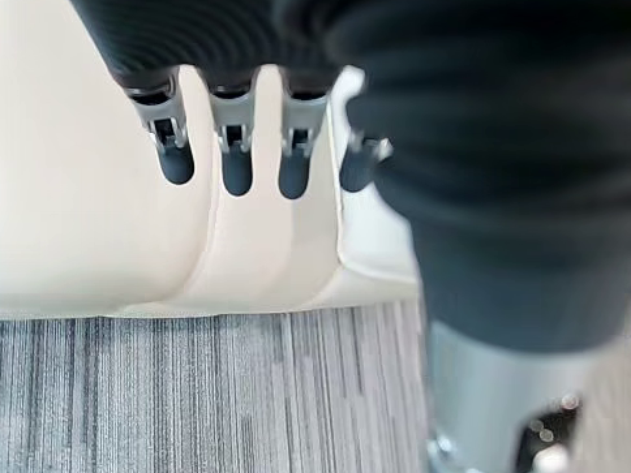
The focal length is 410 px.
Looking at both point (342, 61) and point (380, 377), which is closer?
point (342, 61)

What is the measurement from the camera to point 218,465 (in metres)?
0.709

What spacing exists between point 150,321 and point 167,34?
663 mm

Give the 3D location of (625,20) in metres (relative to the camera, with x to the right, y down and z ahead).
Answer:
(0.030, -0.021, 0.043)

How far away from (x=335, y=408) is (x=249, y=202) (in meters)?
0.727

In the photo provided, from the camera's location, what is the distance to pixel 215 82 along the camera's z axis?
0.124m

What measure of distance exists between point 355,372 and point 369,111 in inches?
40.29

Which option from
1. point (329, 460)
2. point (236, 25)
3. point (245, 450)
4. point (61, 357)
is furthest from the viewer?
point (329, 460)

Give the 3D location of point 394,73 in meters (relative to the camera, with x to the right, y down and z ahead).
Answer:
(0.010, -0.022, 0.057)

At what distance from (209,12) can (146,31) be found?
0.015 meters

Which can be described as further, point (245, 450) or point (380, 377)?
point (380, 377)

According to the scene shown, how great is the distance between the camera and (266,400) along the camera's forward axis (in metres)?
0.807

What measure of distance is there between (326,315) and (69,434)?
1.863 feet

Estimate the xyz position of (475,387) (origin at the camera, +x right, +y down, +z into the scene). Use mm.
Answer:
(24, 23, 63)

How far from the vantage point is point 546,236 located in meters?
0.050

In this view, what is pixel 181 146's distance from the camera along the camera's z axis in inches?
6.51

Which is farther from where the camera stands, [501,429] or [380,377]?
[380,377]

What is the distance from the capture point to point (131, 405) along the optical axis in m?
0.622

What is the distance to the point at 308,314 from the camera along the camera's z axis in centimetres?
93.3

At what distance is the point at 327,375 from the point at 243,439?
258mm

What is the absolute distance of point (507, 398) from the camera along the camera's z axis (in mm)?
62

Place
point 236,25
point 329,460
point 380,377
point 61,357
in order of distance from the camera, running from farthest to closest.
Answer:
point 380,377 > point 329,460 > point 61,357 > point 236,25

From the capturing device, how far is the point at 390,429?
1.088 m
